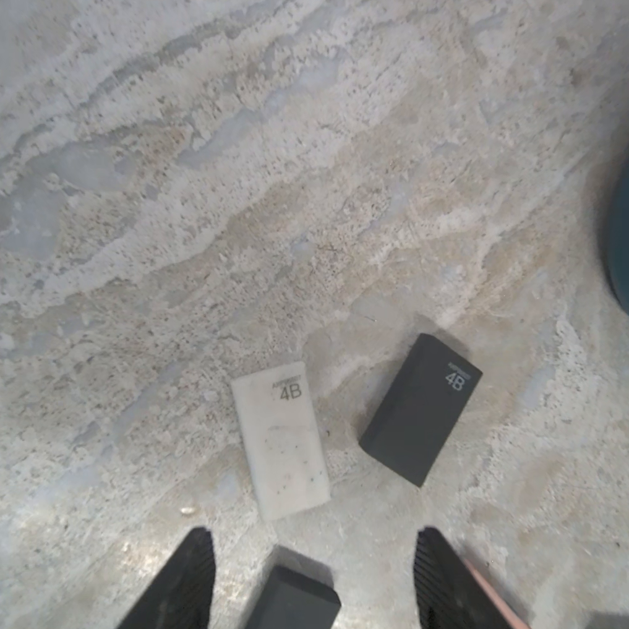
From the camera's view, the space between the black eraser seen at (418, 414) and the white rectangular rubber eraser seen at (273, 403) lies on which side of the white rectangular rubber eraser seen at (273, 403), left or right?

Right

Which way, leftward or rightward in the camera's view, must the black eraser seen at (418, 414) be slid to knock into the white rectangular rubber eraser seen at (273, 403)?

Leftward

